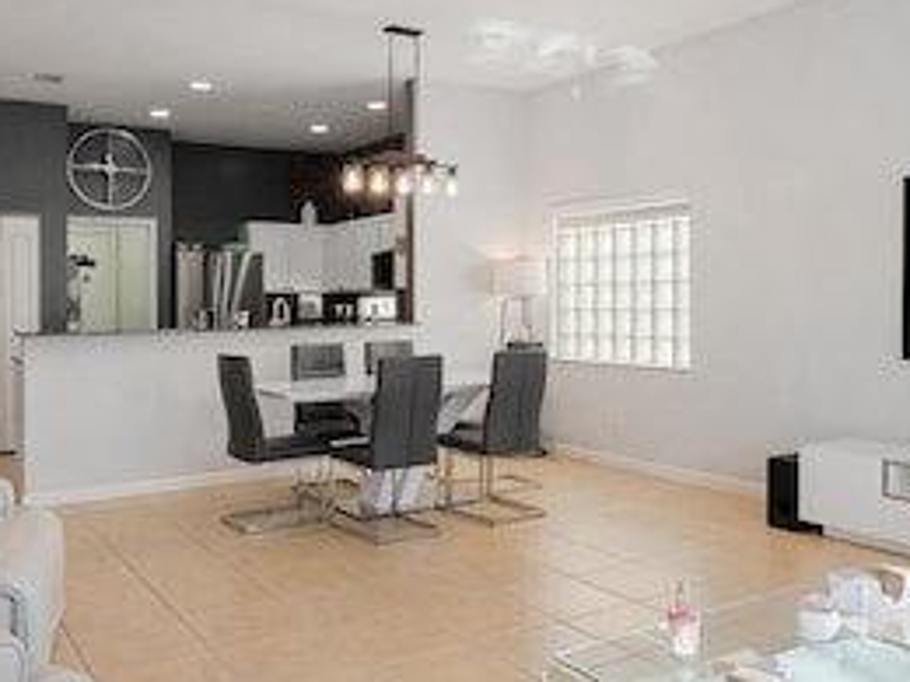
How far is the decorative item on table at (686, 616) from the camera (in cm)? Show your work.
Opposite edges: (683, 585), (683, 658)
Physical size ≈ 19.9 cm
Size in the image = 658 - 585 = 73 px
Focal length ≈ 890 px
Depth = focal length × physical size / size in the image = 890 × 19.9 / 73 = 242.6 cm
